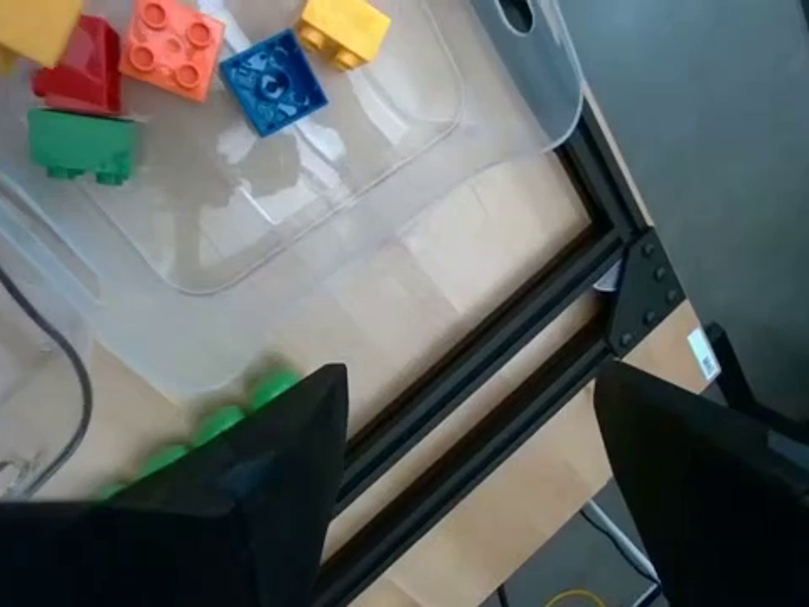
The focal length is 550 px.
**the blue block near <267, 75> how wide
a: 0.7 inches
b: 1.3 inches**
b

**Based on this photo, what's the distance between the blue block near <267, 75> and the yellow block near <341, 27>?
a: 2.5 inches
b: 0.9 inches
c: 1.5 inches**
c

